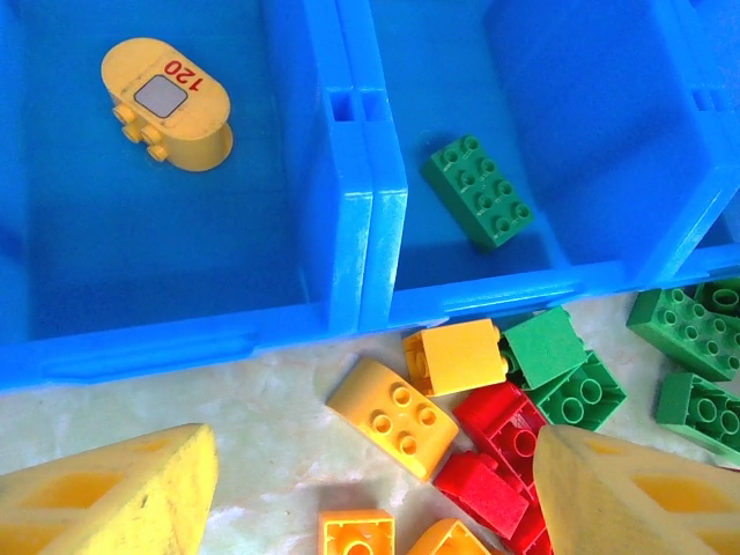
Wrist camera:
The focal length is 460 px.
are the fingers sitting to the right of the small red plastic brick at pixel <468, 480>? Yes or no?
No
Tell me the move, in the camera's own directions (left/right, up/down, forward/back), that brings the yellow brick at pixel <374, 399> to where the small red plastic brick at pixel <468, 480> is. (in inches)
1.7 to the right, then 1.3 down, then 0.5 back
